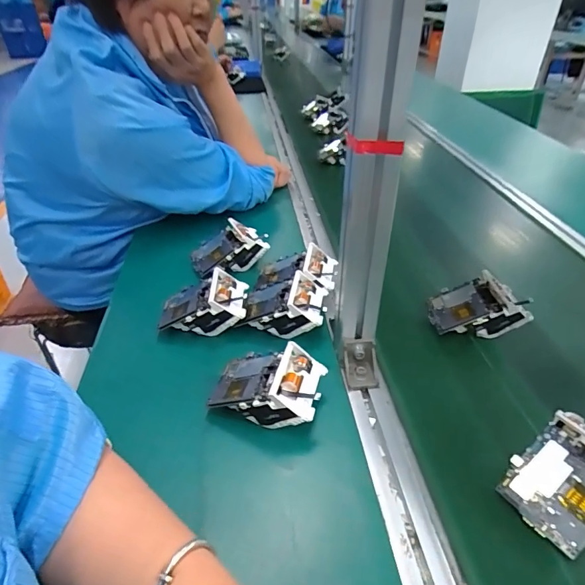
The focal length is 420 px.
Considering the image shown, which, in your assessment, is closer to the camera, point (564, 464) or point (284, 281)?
point (564, 464)

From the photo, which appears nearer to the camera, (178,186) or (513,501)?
(513,501)

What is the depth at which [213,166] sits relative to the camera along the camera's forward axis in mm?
740

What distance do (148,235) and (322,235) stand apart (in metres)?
0.328

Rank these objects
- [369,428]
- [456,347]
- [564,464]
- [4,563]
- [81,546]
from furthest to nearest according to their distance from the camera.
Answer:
1. [456,347]
2. [369,428]
3. [564,464]
4. [81,546]
5. [4,563]

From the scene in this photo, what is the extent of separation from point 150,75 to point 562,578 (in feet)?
2.736

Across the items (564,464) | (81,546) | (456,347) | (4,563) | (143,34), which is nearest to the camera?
(4,563)

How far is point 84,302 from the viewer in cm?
87.8

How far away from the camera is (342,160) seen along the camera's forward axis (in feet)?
3.354

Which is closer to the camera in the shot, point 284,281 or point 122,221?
point 284,281

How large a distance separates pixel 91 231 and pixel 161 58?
0.328 metres

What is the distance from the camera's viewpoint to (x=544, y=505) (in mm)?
341

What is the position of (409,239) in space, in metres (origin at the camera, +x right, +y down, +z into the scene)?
(0.222, -0.100, 0.789)

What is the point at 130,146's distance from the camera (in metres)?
0.658

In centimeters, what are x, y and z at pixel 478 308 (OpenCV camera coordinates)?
(23.0, 2.0, 51.3)

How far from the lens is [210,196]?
75.0 cm

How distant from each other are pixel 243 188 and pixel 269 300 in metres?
0.349

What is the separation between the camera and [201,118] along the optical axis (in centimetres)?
87.3

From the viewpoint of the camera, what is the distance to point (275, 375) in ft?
1.351

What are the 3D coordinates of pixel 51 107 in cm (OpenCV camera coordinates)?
(-38.3, -29.3, 65.9)

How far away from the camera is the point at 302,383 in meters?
0.429

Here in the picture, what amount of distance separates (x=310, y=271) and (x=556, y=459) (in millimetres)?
344

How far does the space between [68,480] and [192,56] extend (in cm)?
68.4
